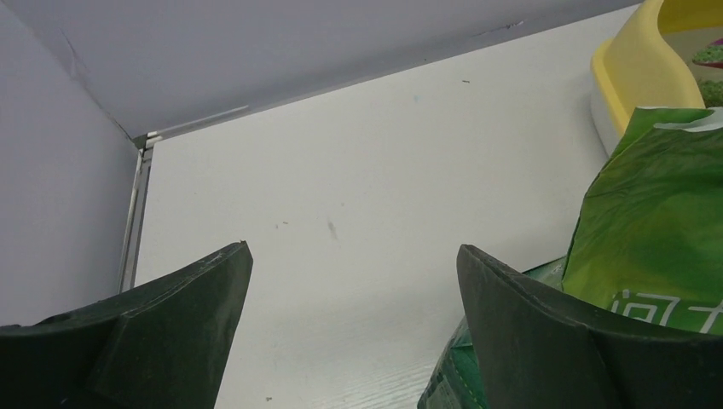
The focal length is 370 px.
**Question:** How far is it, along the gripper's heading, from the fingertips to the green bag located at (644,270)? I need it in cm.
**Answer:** Estimated 1.4 centimetres.

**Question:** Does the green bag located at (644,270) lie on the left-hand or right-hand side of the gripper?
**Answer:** For the green bag located at (644,270), it's right.

